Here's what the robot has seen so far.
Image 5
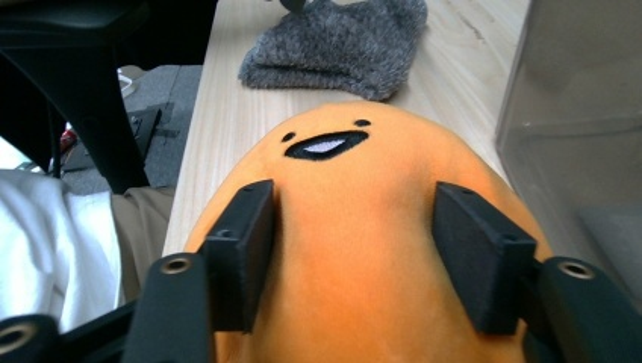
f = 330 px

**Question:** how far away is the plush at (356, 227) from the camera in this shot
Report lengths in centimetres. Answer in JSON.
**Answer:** {"estimate_cm": 9.2}

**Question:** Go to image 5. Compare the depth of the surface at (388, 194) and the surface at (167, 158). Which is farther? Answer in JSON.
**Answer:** {"estimate": "surface at (167, 158)"}

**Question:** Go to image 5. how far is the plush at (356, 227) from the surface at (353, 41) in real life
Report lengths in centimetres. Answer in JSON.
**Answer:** {"estimate_cm": 19.6}

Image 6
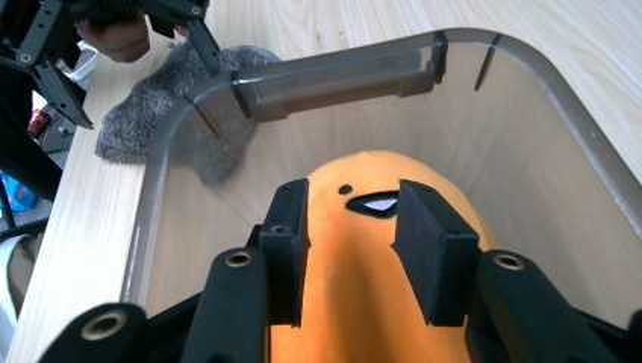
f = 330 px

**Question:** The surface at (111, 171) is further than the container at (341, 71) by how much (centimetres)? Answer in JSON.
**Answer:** {"estimate_cm": 15.0}

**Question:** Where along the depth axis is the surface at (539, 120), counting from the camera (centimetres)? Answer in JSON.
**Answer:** {"estimate_cm": 13.8}

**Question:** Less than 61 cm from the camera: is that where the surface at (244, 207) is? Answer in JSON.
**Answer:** {"estimate": true}

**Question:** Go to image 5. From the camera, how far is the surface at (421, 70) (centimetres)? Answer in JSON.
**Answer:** {"estimate_cm": 27.9}

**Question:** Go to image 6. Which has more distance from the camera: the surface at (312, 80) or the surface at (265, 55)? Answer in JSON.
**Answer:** {"estimate": "surface at (265, 55)"}

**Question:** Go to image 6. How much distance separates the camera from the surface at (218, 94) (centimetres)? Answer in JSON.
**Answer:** {"estimate_cm": 14.8}

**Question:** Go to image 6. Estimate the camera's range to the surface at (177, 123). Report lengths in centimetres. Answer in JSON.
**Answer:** {"estimate_cm": 13.9}

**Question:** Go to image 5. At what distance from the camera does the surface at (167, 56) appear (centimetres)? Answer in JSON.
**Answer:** {"estimate_cm": 127.2}

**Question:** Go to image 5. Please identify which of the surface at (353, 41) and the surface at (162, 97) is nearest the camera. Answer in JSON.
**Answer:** {"estimate": "surface at (353, 41)"}

